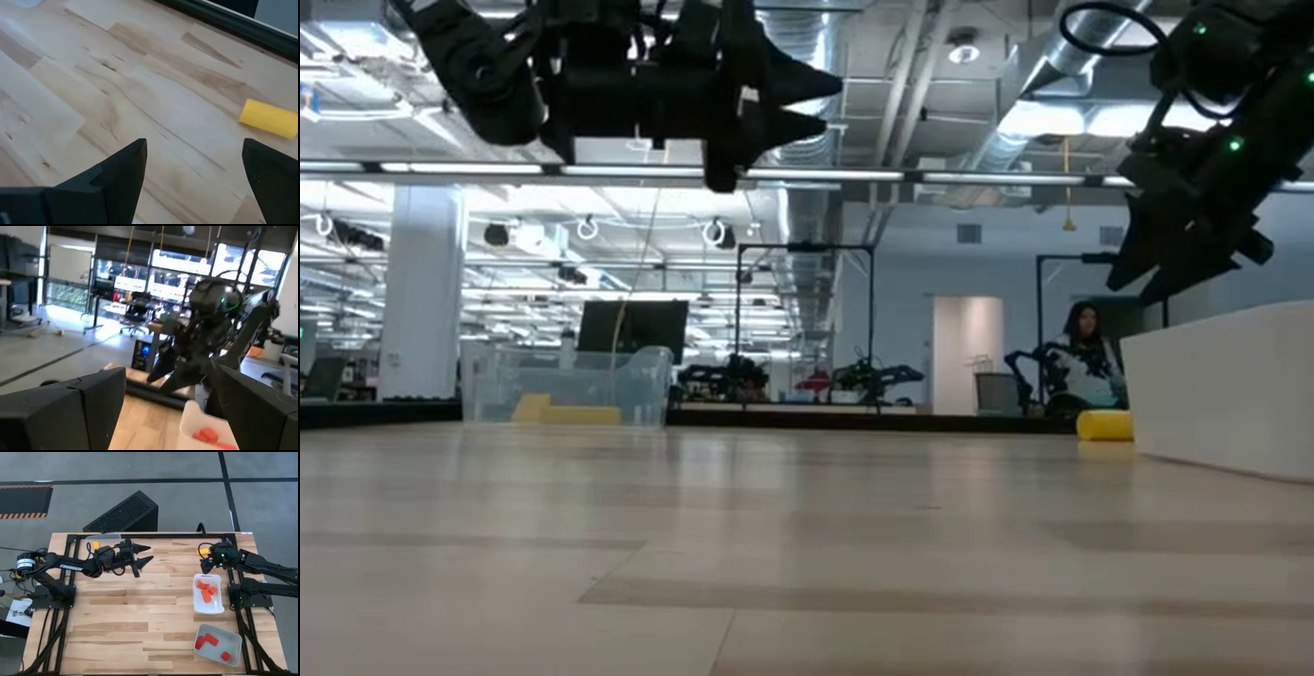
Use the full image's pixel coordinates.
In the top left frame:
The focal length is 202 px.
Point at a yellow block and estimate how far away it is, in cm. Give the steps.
Pixel: (271, 118)
Endpoints: (266, 131), (275, 105)
Size in the image = sqrt((275 - 266)**2 + (131 - 105)**2) = 28 px
True size ~ 3.2 cm
Distance from the camera = focal length * true size / size in the image = 202 * 3.2 / 28 = 23.1 cm
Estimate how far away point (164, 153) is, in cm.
24.3
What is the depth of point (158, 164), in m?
0.238
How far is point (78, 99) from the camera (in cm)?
28.8
